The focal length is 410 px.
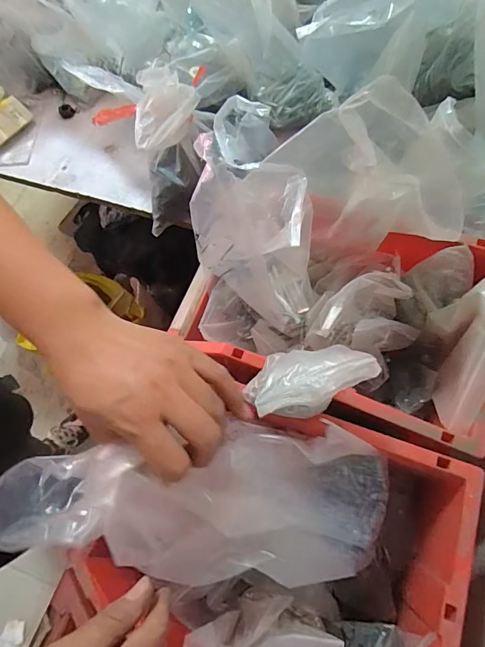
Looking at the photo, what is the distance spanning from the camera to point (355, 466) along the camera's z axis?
377 mm

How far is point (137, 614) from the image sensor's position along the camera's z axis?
282 millimetres

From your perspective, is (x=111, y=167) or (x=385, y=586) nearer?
(x=385, y=586)

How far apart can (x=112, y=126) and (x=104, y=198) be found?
0.15 m

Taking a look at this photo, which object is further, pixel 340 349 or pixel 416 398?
pixel 416 398

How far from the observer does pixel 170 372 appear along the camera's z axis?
0.955 feet

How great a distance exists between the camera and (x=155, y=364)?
292mm

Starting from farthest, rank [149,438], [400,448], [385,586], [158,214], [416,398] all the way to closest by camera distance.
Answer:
[158,214]
[416,398]
[385,586]
[400,448]
[149,438]

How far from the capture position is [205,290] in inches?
19.89

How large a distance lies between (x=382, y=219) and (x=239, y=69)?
1.302 ft

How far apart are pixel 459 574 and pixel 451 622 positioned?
0.102ft

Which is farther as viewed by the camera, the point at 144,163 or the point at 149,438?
the point at 144,163

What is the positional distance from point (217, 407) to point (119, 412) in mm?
67

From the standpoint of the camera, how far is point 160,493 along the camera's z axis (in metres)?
0.30

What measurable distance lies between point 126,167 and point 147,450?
1.839 feet

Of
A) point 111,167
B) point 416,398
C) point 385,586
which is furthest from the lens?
point 111,167

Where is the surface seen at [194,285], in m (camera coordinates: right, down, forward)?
(-0.058, -0.048, 0.503)

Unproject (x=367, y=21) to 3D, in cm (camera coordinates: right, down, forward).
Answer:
(14.1, -34.3, 43.8)

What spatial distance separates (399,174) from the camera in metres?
0.34

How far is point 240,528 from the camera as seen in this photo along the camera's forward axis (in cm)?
30.5

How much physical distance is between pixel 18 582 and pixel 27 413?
68.9 centimetres

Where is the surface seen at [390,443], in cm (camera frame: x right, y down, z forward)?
(12.4, 9.9, 34.8)

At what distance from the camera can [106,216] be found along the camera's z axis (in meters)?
1.16
